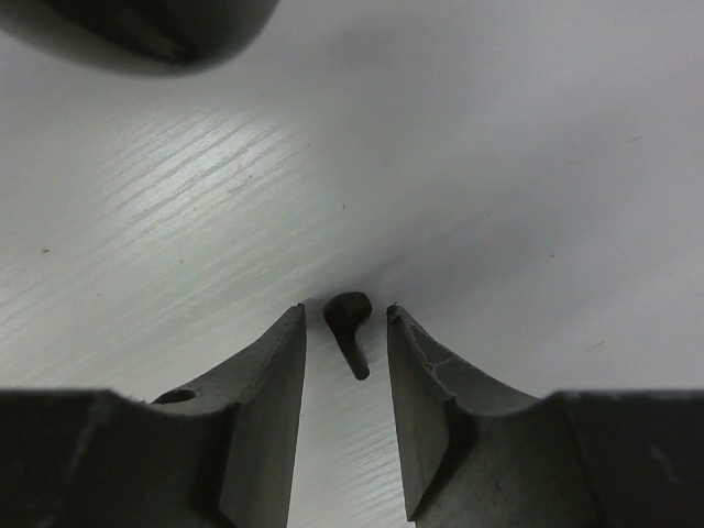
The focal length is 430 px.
Q1. Report the depth value at the small black stemmed earbud at (351, 328).
[a] 27.7 centimetres
[b] 7.6 centimetres
[c] 14.5 centimetres
A1. [c]

Q2. Estimate, in the real 3D scene, the distance from point (239, 276) to the small black stemmed earbud at (351, 328).
[a] 4.3 centimetres
[b] 8.9 centimetres
[c] 2.0 centimetres
[d] 18.8 centimetres
A2. [a]

Q3. Estimate depth: point (80, 328).
[a] 15.2 centimetres
[b] 26.2 centimetres
A3. [a]

Q4. depth from camera for point (232, 351)
[a] 8.1 centimetres
[b] 4.2 centimetres
[c] 15.4 centimetres
A4. [c]

Q5. Could you work out the distance between point (388, 411) and point (80, 328)?
[a] 27.6 centimetres
[b] 17.8 centimetres
[c] 11.5 centimetres
[d] 42.7 centimetres
A5. [c]

